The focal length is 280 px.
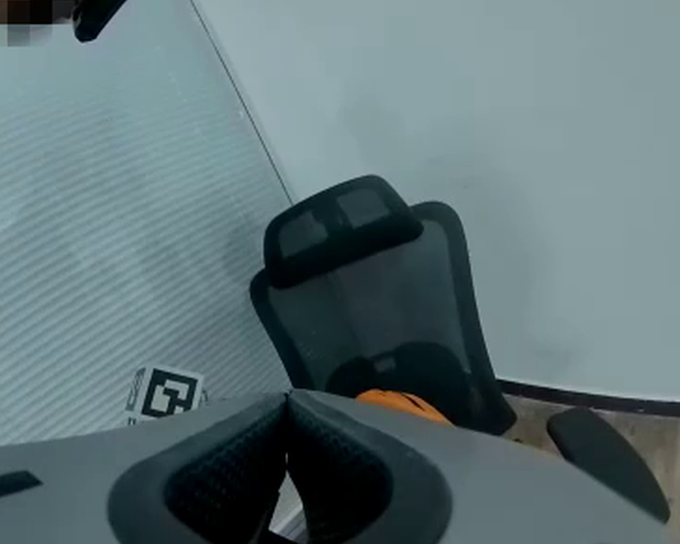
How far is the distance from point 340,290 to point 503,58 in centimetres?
61.7

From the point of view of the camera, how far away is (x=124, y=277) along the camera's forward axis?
0.500 m

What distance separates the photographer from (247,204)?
714mm

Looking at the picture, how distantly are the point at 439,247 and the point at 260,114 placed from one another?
0.613 m

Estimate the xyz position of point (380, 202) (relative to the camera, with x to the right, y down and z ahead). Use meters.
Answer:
(0.085, -0.142, 0.576)

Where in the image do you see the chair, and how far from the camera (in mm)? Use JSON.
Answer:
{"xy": [368, 285], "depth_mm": 637}

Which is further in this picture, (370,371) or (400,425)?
(370,371)

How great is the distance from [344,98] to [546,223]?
0.580m

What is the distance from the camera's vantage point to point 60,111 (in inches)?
14.76

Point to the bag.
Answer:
(393, 402)

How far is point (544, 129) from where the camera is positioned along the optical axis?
50.4cm

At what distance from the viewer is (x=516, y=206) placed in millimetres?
623

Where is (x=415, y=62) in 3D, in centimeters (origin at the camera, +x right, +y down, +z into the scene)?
(19.2, -47.9, 56.0)

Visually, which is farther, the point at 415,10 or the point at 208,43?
the point at 208,43

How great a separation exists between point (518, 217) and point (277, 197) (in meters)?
0.636

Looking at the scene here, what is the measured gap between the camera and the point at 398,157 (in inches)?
27.13

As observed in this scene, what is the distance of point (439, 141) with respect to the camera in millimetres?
633

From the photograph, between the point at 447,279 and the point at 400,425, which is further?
the point at 447,279

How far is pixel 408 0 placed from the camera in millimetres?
485
